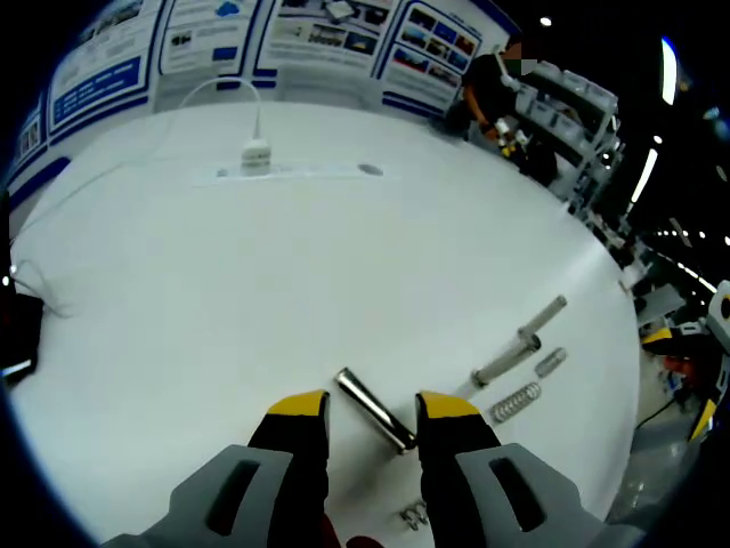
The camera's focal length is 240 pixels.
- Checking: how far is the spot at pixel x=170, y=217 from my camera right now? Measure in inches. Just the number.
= 6.6
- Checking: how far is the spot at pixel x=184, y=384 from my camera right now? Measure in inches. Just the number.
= 3.8
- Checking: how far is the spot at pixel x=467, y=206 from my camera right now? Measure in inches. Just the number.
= 14.4
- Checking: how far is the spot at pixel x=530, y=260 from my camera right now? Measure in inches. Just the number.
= 12.5
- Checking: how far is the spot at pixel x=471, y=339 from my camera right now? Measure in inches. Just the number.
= 7.0
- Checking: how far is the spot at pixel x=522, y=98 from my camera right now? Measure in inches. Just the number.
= 63.2
